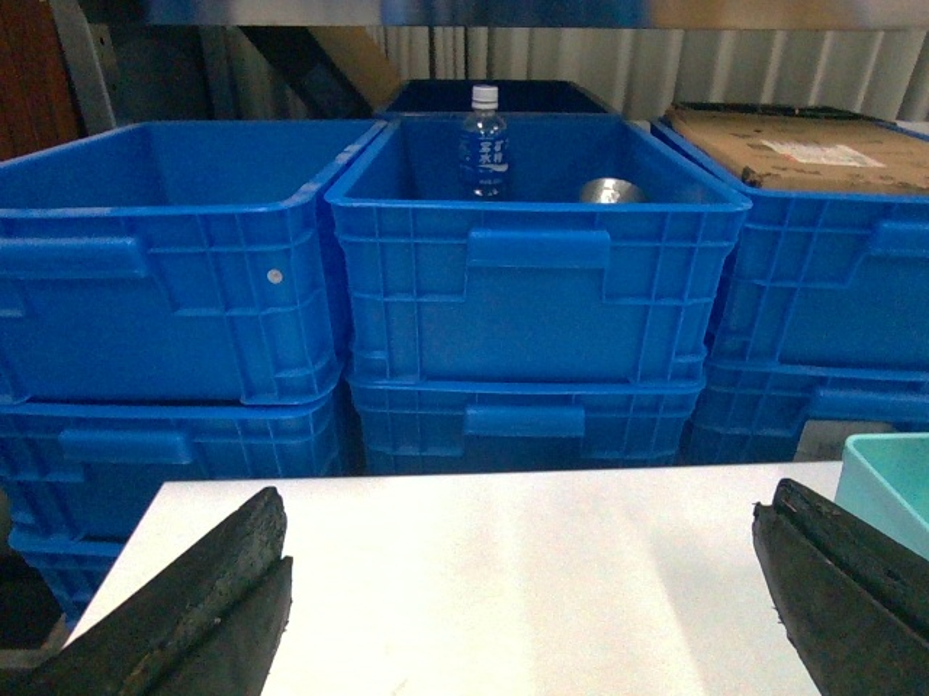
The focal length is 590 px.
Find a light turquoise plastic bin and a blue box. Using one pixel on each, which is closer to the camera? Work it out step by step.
Light turquoise plastic bin: pixel (889, 508), depth ≈ 32.1 cm
Blue box: pixel (540, 286), depth ≈ 45.2 cm
Compare the depths: 32.1 < 45.2
Closer: light turquoise plastic bin
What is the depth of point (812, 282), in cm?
49.3
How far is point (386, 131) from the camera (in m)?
0.688
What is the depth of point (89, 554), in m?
0.556
